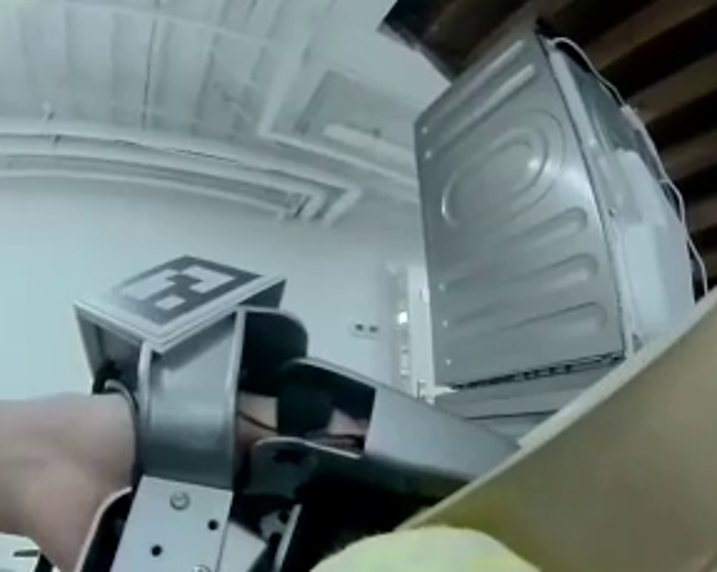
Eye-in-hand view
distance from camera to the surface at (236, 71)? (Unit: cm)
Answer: About 191.5 centimeters.
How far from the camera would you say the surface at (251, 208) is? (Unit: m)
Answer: About 2.493 meters.
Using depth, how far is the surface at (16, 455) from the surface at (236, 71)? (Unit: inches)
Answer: About 87.8 inches.
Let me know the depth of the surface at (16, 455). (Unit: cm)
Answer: About 9.0 centimeters.
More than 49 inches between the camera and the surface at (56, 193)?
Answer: Yep.
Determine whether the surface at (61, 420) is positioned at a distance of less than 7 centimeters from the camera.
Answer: Nope.
